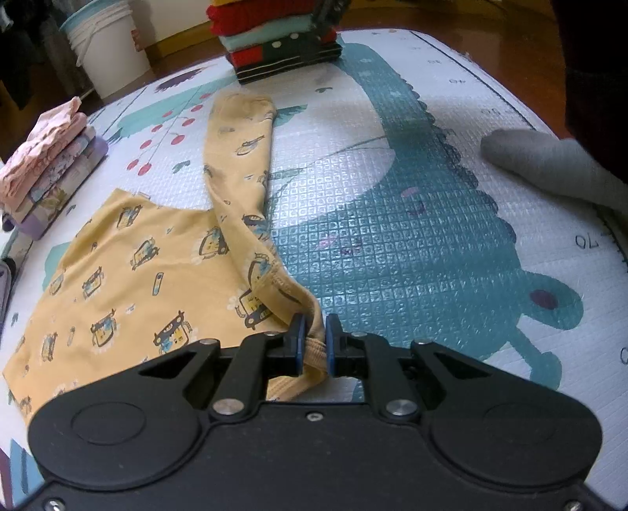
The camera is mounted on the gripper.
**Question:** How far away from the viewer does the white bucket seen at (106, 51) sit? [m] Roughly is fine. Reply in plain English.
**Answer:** From where the picture was taken, the white bucket seen at (106, 51) is about 0.75 m away.

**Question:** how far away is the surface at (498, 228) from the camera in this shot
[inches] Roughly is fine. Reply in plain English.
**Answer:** From the viewpoint of this photo, the surface at (498, 228) is 7 in away.

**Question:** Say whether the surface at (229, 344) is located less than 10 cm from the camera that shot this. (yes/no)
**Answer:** No

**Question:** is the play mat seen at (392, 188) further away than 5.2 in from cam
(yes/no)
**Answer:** Yes

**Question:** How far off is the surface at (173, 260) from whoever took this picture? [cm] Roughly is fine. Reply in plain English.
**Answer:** The surface at (173, 260) is at a depth of 22 cm.

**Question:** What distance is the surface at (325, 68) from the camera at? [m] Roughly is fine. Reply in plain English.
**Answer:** The distance from the camera to the surface at (325, 68) is 0.42 m.

